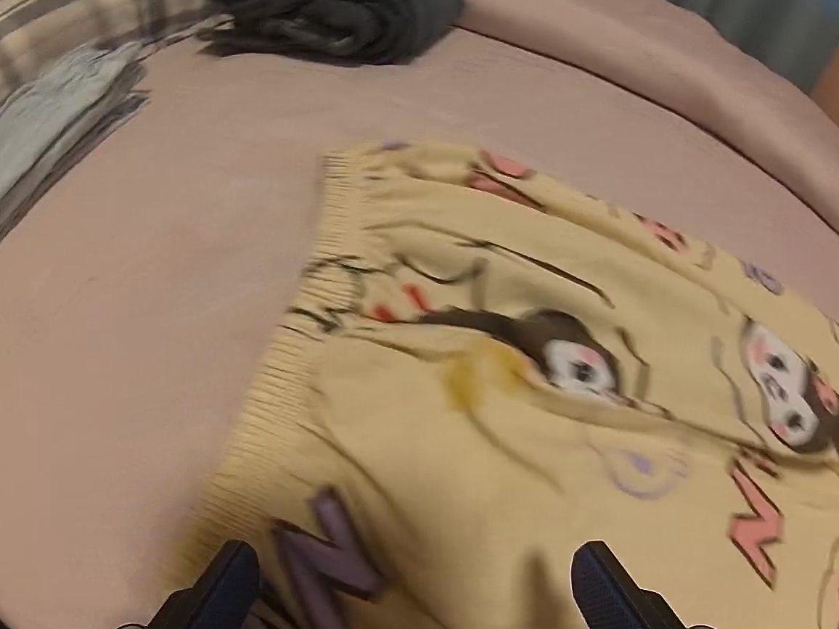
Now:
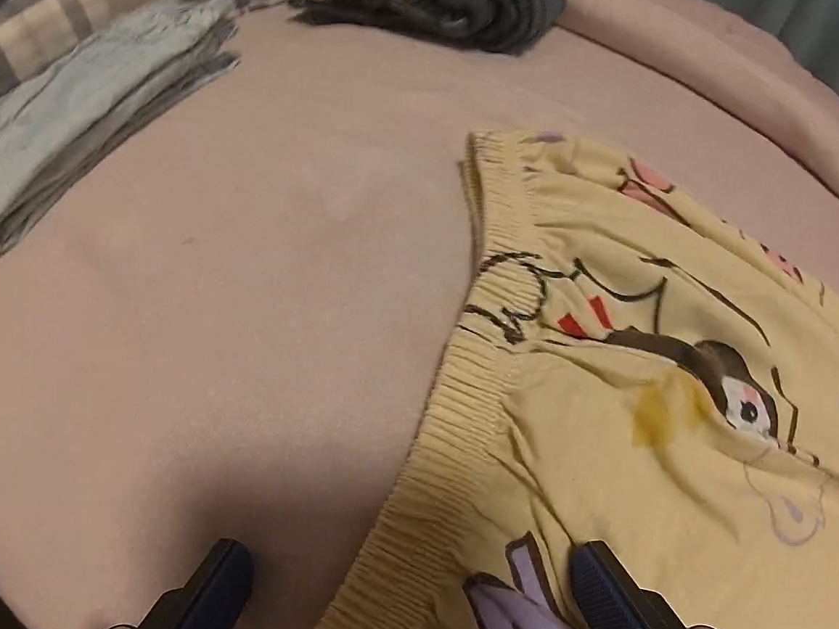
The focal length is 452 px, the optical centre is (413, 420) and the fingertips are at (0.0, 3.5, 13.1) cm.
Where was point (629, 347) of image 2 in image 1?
[437, 324]
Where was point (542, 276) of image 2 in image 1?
[359, 274]
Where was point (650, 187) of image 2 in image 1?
[502, 176]
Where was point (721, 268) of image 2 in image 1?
[561, 241]
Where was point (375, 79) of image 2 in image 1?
[259, 109]
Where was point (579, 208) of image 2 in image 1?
[408, 207]
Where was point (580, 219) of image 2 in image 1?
[403, 218]
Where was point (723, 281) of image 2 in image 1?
[557, 254]
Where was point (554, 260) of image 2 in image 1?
[374, 258]
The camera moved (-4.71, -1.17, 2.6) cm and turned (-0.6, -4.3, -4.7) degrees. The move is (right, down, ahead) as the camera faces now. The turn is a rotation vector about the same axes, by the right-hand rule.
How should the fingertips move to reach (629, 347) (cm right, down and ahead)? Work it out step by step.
In image 1: (437, 324)
Lens distortion: too large to triangulate
Depth by eye ~ 13.7 cm
Right of the camera ~ 7.2 cm
Down from the camera ~ -2.5 cm
From the fingertips = (right, down, depth) - fingertips = (7.2, -2.5, 13.7) - (0.0, 3.5, 13.1) = (7.2, -6.0, 0.6) cm
Between the fingers? no
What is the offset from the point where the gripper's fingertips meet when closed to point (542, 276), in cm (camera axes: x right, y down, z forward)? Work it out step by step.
In image 1: (359, 274)
Lens distortion: too large to triangulate
Depth by eye ~ 14.3 cm
Right of the camera ~ 4.4 cm
Down from the camera ~ -4.9 cm
From the fingertips = (right, down, depth) - fingertips = (4.4, -4.9, 14.3) - (0.0, 3.5, 13.1) = (4.4, -8.4, 1.2) cm
Between the fingers? no
